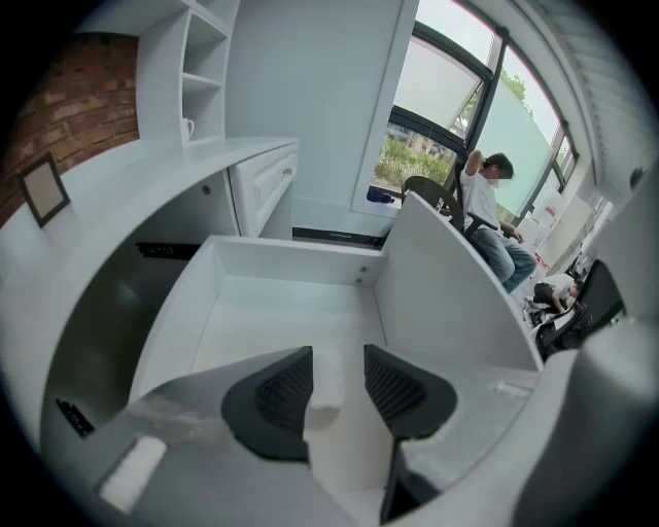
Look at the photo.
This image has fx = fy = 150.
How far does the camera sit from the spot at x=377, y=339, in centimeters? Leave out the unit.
23.3

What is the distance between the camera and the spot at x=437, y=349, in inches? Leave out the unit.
5.1

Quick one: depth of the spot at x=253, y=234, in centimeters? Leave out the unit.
26.1

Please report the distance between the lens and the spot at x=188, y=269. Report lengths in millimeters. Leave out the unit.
165

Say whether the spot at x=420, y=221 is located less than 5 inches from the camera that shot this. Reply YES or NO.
NO

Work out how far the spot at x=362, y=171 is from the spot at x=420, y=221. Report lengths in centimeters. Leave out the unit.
95.4

